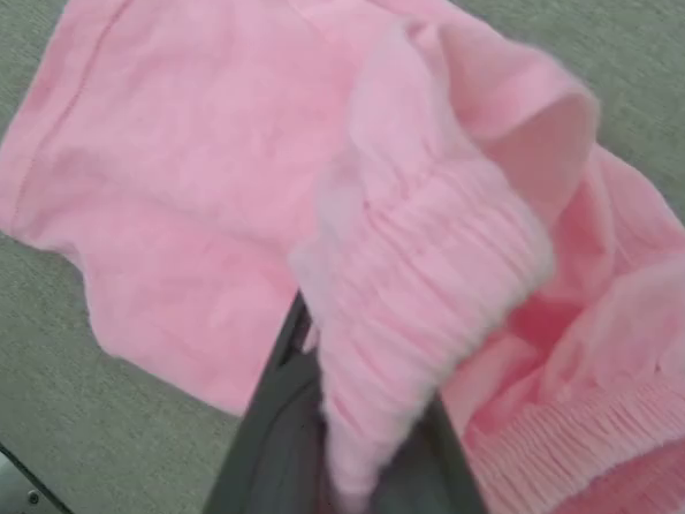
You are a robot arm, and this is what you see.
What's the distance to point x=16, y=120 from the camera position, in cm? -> About 22.7 cm.
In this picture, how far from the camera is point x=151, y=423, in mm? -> It's roughly 238 mm from the lens.
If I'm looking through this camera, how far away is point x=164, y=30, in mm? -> It's 222 mm away.
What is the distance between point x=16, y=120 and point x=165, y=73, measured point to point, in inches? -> They're about 2.5 in apart.
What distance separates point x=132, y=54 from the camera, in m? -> Its depth is about 0.223 m.
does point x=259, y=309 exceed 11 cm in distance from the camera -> yes
